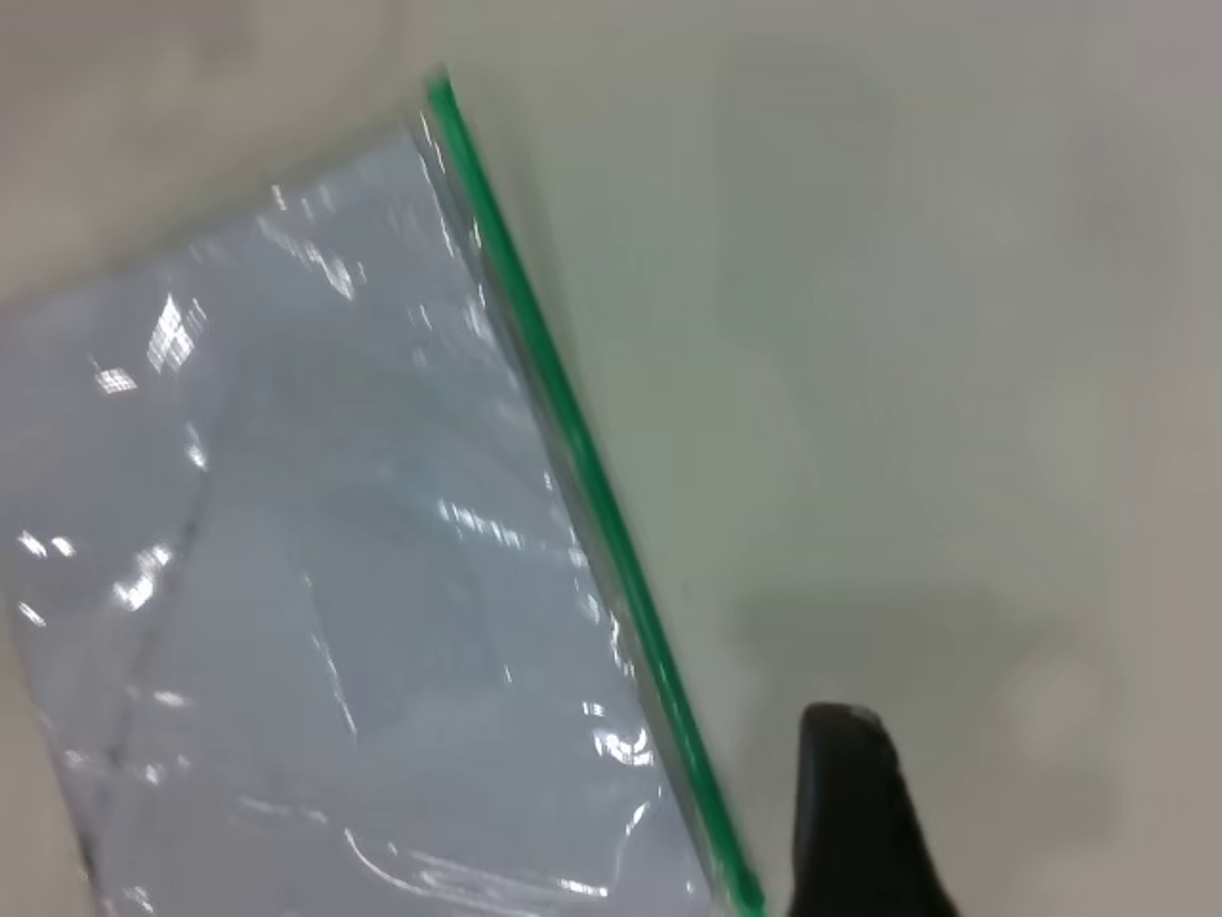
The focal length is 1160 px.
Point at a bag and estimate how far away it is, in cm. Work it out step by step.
Pixel: (346, 574)
Endpoints: (37, 705), (612, 491)
Span in pixels = sqrt((612 - 37)^2 + (705 - 491)^2) = 614 px
True span ≈ 23.6 cm
Distance = focal length * true span / span in pixels = 1160 * 23.6 / 614 = 44.6 cm
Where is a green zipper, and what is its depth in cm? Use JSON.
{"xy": [575, 459], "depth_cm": 44.6}
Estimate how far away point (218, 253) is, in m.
0.464
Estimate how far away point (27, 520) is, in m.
0.460
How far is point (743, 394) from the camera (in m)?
0.444
